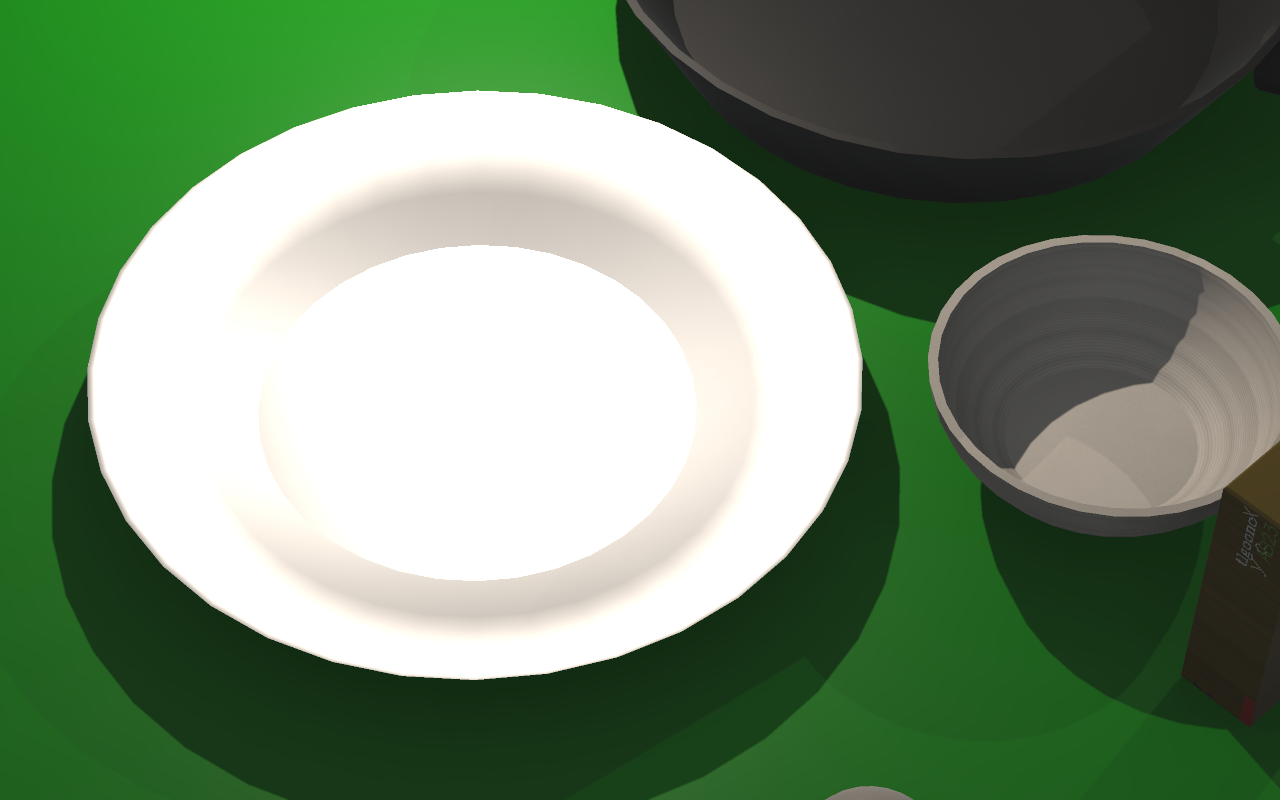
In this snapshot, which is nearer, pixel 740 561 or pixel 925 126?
pixel 740 561

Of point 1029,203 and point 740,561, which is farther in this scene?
point 1029,203

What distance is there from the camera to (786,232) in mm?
1064

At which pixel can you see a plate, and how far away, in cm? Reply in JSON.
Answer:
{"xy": [474, 385], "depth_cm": 104.6}

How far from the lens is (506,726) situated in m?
0.970

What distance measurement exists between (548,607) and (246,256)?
0.165 metres

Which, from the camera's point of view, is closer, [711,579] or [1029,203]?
[711,579]

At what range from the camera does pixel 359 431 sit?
1.034 metres

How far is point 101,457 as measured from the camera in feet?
3.283

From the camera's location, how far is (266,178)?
1080 mm

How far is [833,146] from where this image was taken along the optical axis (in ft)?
3.503

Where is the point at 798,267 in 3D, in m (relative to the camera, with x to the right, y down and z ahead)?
(0.049, -0.041, 1.056)

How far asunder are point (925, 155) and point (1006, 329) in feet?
0.196

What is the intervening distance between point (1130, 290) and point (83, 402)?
0.323 metres

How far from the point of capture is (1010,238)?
3.589 feet

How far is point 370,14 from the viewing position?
115.8 centimetres

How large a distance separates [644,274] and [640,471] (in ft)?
0.256

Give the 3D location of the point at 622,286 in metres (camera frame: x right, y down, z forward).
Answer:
(-0.005, -0.036, 1.073)
